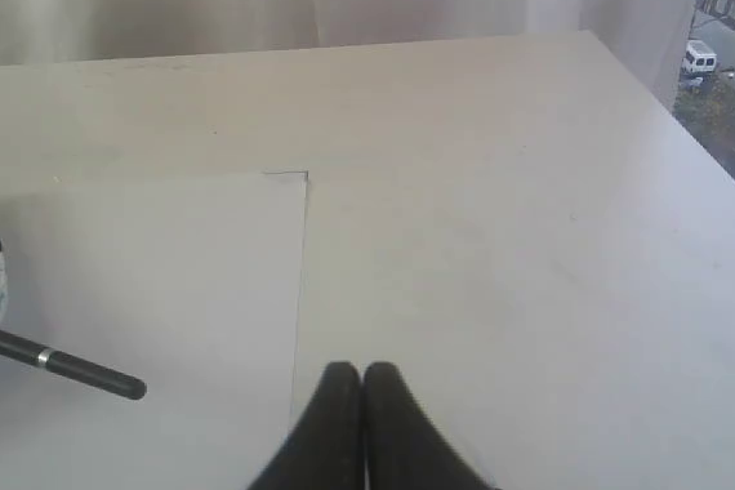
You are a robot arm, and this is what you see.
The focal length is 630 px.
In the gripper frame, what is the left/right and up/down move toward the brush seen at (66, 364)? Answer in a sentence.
The alignment correction needed for the brush seen at (66, 364) in the gripper's frame is 0.121 m to the left and 0.070 m down.
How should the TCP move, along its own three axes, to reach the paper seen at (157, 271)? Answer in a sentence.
The TCP reaches the paper seen at (157, 271) after a tool-frame translation of 0.120 m to the left, 0.084 m down and 0.272 m forward.
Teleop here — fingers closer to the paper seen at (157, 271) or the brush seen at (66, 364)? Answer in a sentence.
Out of the paper seen at (157, 271) and the brush seen at (66, 364), the TCP is closer to the brush.
